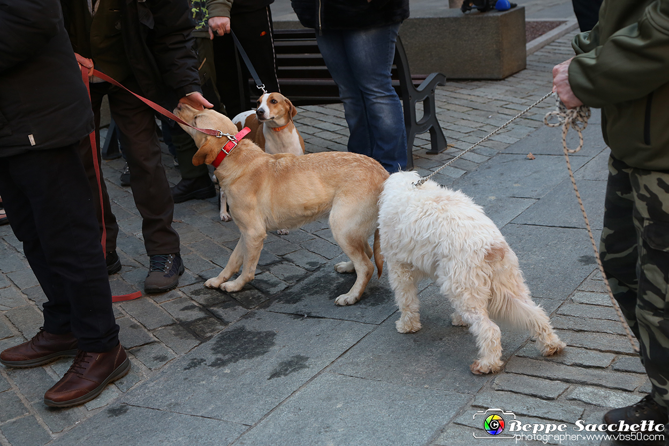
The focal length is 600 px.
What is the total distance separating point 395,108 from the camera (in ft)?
16.9

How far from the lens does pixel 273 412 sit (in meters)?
2.67

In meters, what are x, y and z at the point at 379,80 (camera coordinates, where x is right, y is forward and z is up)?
(0.38, 5.07, 1.20)

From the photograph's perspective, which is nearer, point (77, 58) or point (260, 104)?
point (77, 58)

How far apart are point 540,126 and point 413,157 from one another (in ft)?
5.34

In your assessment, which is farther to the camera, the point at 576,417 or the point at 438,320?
the point at 438,320

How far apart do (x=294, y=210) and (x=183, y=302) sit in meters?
0.93

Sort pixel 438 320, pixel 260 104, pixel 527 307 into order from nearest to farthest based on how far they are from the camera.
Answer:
1. pixel 527 307
2. pixel 438 320
3. pixel 260 104

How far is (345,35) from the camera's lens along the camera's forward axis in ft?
16.1

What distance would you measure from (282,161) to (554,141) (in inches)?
137

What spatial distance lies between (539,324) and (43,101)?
96.5 inches

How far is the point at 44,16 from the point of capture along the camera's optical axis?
2525 millimetres

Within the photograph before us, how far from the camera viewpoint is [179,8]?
3.78 metres

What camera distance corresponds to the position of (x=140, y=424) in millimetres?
2707

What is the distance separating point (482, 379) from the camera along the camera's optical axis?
269 cm

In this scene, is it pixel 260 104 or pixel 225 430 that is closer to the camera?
pixel 225 430

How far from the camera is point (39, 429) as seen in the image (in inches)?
108

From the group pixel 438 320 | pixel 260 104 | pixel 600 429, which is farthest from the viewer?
pixel 260 104

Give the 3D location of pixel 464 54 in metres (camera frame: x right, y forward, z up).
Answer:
(1.93, 8.92, 2.50)

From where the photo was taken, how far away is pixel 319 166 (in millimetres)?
3777

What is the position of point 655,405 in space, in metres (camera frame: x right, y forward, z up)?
(1.18, 2.20, -0.67)

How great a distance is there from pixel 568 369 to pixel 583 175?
288 cm

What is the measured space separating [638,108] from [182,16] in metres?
2.86
